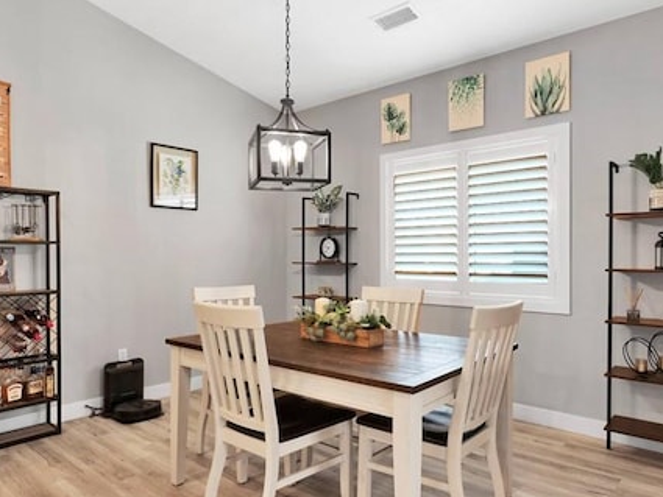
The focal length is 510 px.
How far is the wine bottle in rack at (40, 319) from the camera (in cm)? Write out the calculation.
Opposite edges: (24, 315), (54, 320)
Real size ≈ 21.7 cm
Size in pixels = √((54 - 24)² + (320 - 315)²) = 30 px
Depth = focal length · real size / size in pixels = 510 · 21.7 / 30 = 368.9 cm
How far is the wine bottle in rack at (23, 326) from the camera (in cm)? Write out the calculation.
Opposite edges: (7, 312), (41, 339)
Real size ≈ 30.4 cm
Size in pixels = √((41 - 7)² + (339 - 312)²) = 43 px
Depth = focal length · real size / size in pixels = 510 · 30.4 / 43 = 360.6 cm
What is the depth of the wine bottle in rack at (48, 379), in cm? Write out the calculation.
Opposite edges: (50, 364), (50, 399)
Real size ≈ 24.4 cm
Size in pixels = 399 - 364 = 35 px
Depth = focal length · real size / size in pixels = 510 · 24.4 / 35 = 355.5 cm
